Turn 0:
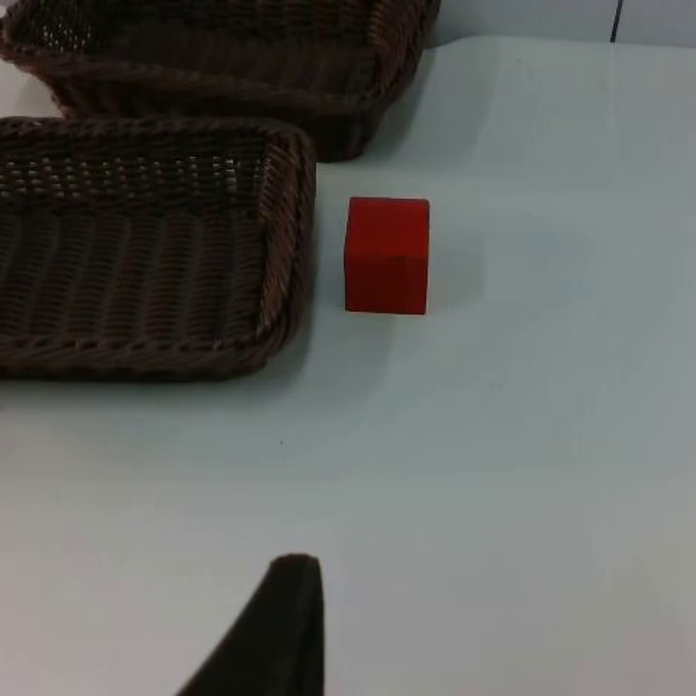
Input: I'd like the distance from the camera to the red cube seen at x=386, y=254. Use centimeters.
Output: 48.8 cm
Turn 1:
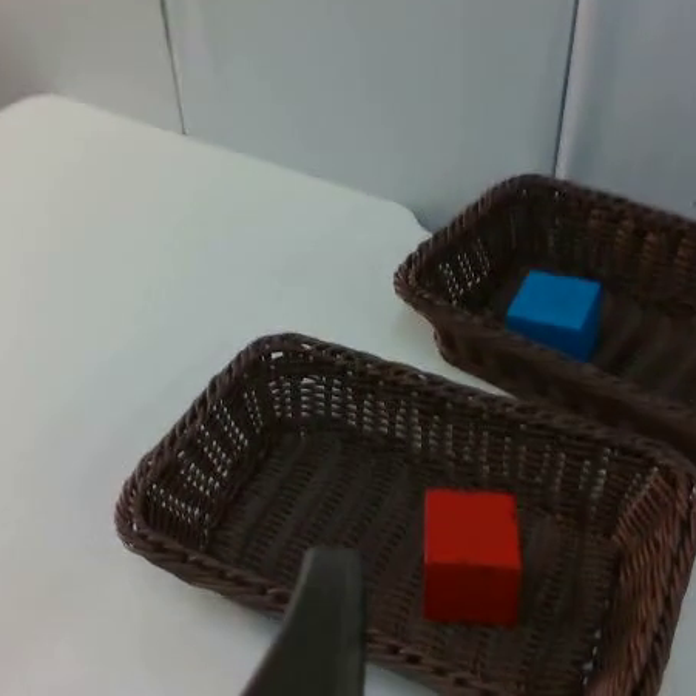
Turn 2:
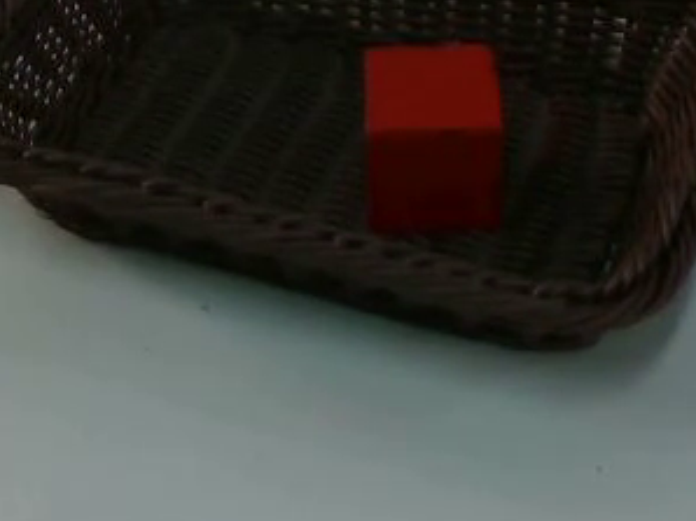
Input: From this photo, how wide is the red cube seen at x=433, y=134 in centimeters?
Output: 4.7 cm
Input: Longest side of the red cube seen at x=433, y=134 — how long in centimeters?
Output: 6.9 cm
